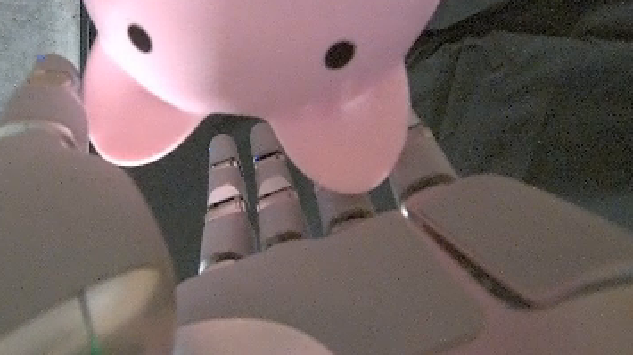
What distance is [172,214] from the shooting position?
82.7 cm

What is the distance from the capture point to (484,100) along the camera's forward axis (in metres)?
0.57

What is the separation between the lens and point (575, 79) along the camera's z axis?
1.768 feet

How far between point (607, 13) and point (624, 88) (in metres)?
0.08

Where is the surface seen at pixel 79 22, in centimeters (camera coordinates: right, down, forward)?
(-58.1, -35.1, 85.3)

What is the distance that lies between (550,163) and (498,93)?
9.6 cm

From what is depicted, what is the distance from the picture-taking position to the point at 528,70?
55.3 cm

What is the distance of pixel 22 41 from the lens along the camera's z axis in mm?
753

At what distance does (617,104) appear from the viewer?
53.0 centimetres

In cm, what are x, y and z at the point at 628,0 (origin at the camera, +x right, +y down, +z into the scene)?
(32.6, -17.9, 51.3)

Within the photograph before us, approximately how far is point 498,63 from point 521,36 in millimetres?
36

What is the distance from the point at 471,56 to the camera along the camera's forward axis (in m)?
0.57

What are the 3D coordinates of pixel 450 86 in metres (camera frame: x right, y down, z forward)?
(0.169, -0.114, 0.583)

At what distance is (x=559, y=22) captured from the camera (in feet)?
1.75

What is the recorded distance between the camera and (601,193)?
21.58 inches
